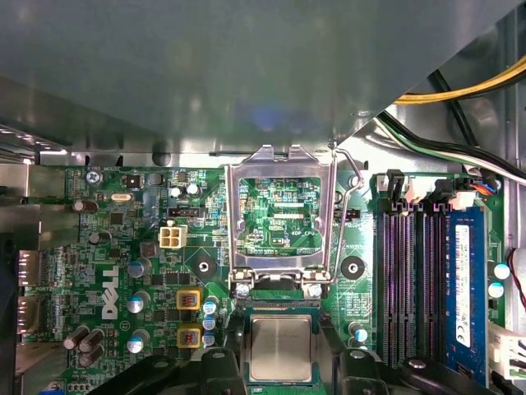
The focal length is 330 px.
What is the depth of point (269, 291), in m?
0.160
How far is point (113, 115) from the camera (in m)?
0.105
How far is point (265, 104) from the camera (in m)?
0.092
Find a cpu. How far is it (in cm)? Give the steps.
Pixel: (281, 350)
Edge pixels: (251, 348), (311, 348)
Apparent span = 311 - 251 = 60 px
Actual span ≈ 2.8 cm
Depth = focal length × actual span / apparent span = 330 × 2.8 / 60 = 15.4 cm
